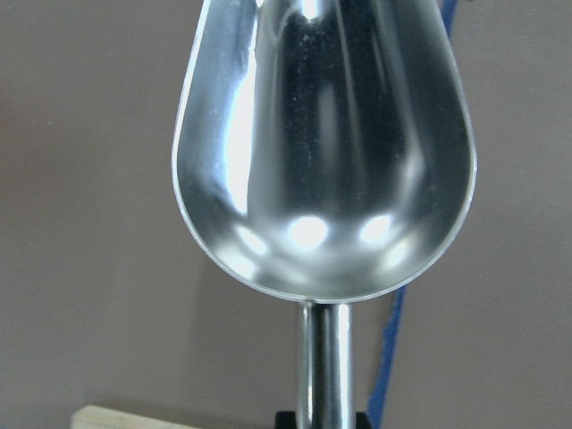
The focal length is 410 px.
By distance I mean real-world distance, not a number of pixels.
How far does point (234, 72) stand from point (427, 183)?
6.7 cm

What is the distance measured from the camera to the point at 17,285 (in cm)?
30.5

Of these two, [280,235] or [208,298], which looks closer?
[280,235]

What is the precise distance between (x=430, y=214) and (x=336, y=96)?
0.046m

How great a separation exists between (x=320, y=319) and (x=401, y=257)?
3.2 centimetres

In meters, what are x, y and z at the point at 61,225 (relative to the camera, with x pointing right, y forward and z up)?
(-0.166, 0.303, -0.009)

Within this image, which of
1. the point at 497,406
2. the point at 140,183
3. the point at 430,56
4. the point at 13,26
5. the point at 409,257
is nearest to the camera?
the point at 409,257

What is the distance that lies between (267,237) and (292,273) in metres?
0.013

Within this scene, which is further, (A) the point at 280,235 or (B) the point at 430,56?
(B) the point at 430,56

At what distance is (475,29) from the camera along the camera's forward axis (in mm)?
264

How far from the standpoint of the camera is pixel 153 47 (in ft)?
0.991

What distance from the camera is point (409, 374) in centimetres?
25.3

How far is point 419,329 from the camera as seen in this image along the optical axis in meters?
0.255

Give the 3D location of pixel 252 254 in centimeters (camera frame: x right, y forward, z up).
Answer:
(-1.0, 11.4, -1.1)

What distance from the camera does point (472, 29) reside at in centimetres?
26.4

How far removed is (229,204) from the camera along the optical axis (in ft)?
0.389

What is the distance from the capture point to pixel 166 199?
29.1cm

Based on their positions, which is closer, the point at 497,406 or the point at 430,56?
the point at 430,56

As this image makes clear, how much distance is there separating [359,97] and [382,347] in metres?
0.179

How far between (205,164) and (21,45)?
29.8cm

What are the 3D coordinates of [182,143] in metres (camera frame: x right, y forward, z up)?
(-0.029, 0.115, 0.019)

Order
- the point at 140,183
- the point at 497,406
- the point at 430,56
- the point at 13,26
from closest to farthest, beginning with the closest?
the point at 430,56 < the point at 497,406 < the point at 140,183 < the point at 13,26

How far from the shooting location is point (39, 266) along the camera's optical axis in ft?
0.996
